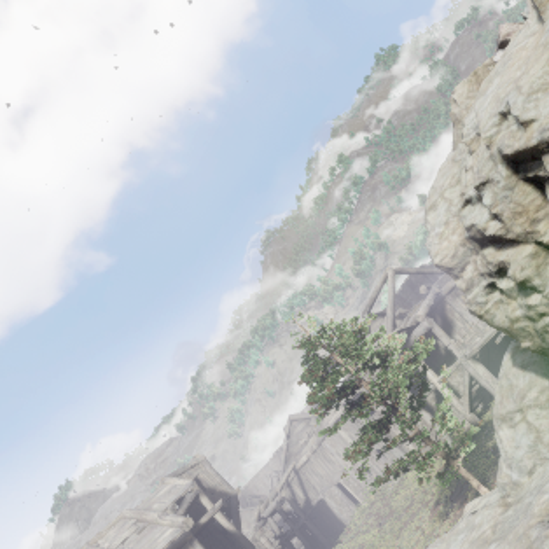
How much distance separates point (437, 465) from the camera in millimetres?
27488

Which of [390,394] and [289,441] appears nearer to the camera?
[390,394]

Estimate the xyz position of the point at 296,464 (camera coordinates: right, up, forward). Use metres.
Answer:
(2.09, -13.78, 42.69)

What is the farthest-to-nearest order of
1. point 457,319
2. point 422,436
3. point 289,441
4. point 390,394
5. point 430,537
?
point 289,441
point 457,319
point 430,537
point 390,394
point 422,436

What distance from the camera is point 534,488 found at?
9.42 m

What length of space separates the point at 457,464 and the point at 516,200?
12027 millimetres

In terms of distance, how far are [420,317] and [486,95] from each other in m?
18.5

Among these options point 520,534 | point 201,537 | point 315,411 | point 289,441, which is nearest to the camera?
point 520,534

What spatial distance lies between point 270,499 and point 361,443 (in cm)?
2938

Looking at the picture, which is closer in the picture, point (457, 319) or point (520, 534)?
point (520, 534)

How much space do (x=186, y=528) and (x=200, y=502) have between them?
20.5ft

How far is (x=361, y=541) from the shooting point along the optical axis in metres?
31.2

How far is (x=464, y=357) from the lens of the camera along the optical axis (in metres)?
24.0

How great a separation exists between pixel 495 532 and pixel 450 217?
18.3 ft

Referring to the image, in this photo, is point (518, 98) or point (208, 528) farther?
point (208, 528)

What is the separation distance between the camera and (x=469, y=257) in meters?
9.08

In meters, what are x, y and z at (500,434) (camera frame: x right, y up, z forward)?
(4.68, -3.23, 11.06)

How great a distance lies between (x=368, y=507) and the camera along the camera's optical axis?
35.9 meters

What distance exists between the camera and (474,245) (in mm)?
8819

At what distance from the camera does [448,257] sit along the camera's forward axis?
363 inches

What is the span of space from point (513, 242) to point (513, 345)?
181 inches

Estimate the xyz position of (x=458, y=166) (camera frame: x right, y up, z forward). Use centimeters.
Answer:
(327, 189, 926)

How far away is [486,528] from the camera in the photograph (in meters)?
10.00
